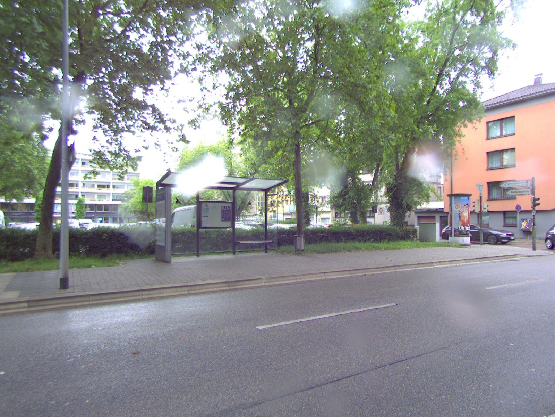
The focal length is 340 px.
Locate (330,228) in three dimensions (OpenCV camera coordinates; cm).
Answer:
(289, 106, 1883)

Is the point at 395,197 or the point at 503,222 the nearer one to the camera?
the point at 395,197

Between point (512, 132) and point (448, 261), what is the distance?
83.2ft

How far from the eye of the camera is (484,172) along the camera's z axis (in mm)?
33510

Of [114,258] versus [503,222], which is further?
[503,222]

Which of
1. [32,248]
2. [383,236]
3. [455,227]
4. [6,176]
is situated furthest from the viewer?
[6,176]

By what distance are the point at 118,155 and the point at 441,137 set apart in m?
15.9

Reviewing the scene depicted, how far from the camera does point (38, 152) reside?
1884 inches

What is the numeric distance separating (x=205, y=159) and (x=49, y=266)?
1395 inches

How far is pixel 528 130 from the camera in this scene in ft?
100

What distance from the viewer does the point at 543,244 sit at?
2143 cm

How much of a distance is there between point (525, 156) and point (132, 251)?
33.1m

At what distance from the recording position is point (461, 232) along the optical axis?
2231 centimetres

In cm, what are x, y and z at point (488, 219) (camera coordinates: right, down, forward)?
(2001, 100, 3330)

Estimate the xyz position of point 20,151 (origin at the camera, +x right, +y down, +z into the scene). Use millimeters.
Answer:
(-34875, -7434, 44961)

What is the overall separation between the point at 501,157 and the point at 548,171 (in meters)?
3.90

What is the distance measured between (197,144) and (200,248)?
1129 inches

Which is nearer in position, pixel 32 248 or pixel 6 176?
pixel 32 248

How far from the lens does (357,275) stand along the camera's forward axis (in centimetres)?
976

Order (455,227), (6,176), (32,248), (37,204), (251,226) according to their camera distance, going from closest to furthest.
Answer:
(37,204), (32,248), (251,226), (455,227), (6,176)

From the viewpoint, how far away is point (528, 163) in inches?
1206

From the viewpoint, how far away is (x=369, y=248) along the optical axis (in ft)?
49.2

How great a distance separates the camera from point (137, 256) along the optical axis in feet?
38.7
